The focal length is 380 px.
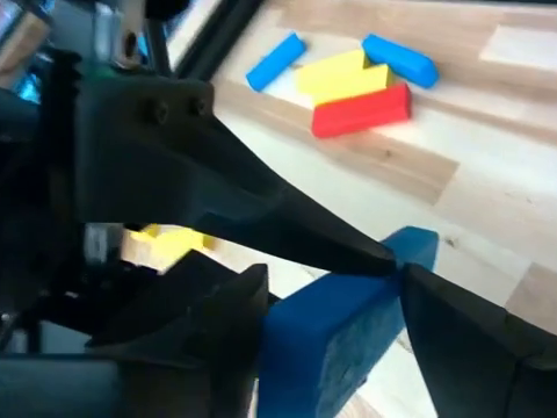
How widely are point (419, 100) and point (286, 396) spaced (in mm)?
290

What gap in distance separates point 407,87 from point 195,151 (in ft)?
0.835

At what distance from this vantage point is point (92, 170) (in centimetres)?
8.4

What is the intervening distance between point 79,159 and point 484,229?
242mm

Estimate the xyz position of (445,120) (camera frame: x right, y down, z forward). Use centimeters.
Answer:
(13.2, -7.0, 29.1)

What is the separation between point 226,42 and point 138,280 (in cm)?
46.9

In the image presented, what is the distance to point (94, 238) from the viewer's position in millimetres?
113

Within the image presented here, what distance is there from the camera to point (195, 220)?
0.097 meters

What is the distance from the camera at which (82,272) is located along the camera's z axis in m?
0.115

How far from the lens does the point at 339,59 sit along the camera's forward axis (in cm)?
36.7

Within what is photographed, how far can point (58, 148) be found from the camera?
0.309 feet

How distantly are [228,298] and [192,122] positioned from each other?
0.054 meters

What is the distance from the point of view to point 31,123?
0.327 feet

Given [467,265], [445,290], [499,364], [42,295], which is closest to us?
[499,364]

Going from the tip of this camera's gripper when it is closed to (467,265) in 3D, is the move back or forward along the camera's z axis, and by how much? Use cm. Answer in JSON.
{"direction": "forward", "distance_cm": 13.2}

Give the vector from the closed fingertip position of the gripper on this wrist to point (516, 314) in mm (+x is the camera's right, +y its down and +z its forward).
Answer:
(126, 42, 105)

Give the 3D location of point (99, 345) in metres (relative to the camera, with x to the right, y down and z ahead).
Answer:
(-0.045, 0.035, 0.097)

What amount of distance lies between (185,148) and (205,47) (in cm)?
47.6

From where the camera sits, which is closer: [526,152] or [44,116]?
[44,116]

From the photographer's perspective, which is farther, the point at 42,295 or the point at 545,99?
the point at 545,99

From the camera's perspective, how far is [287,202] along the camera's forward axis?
102 millimetres

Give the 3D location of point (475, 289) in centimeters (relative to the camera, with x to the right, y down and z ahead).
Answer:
(12.6, 5.2, 23.2)

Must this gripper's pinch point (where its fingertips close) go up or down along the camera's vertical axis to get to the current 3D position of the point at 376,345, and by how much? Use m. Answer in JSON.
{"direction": "down", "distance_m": 0.018}

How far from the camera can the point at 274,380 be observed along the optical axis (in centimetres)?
8.5

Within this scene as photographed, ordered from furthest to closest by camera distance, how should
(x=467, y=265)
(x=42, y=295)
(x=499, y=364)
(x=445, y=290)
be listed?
(x=467, y=265)
(x=42, y=295)
(x=445, y=290)
(x=499, y=364)

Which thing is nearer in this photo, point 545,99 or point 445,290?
point 445,290

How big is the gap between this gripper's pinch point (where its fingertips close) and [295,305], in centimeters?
2.3
